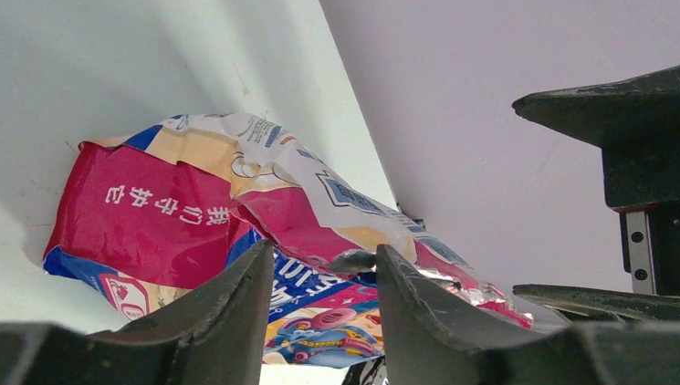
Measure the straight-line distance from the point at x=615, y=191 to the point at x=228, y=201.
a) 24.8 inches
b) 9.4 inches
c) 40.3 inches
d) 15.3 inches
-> b
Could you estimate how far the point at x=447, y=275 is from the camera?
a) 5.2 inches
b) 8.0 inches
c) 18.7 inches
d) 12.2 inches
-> b
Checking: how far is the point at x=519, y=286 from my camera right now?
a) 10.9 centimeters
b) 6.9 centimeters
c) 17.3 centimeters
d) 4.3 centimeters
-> c
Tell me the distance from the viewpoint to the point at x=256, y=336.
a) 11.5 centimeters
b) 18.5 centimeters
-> a
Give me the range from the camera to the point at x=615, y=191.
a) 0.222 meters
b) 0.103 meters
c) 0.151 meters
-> a
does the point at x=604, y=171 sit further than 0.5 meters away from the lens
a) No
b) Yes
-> a
